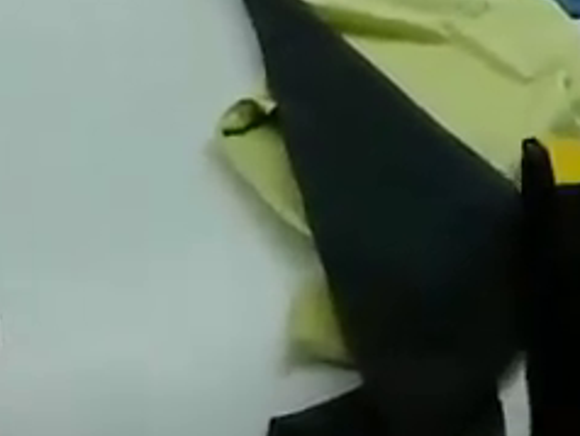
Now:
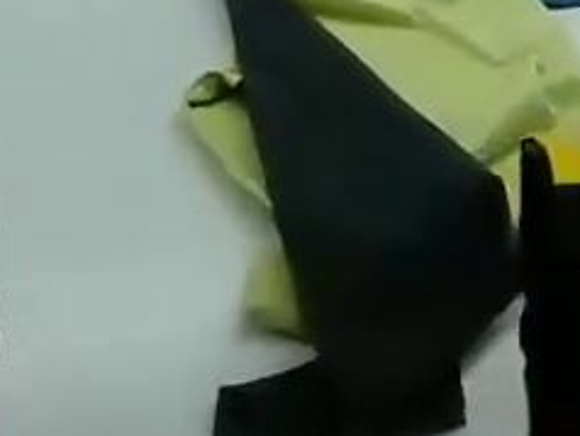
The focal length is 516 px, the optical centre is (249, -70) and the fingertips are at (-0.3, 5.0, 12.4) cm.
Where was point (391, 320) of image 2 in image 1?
[434, 346]
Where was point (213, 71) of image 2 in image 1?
[246, 98]
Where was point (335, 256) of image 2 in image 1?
[374, 282]
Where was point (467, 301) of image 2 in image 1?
[506, 324]
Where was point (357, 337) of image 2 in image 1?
[399, 362]
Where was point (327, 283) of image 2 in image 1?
[368, 310]
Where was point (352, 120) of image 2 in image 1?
[387, 146]
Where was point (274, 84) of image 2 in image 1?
[305, 107]
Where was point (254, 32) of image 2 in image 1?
[284, 55]
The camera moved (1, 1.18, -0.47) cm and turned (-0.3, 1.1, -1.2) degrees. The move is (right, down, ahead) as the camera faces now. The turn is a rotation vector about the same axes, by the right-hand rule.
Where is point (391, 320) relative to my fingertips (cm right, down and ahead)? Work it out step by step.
Same point in image 1: (434, 346)
Lens distortion: too large to triangulate
Depth ≈ 13.4 cm
Right of the camera ≈ 4.8 cm
Down from the camera ≈ 13.4 cm
From the fingertips = (right, down, depth) - fingertips = (4.8, 13.4, 13.4) - (-0.3, 5.0, 12.4) = (5.1, 8.4, 1.0) cm
Between the fingers? no
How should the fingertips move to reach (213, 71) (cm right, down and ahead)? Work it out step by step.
Same point in image 1: (246, 98)
Lens distortion: too large to triangulate
Depth ≈ 26.3 cm
Right of the camera ≈ -1.9 cm
Down from the camera ≈ 7.4 cm
From the fingertips = (right, down, depth) - fingertips = (-1.9, 7.4, 26.3) - (-0.3, 5.0, 12.4) = (-1.6, 2.4, 13.9) cm
Between the fingers? no
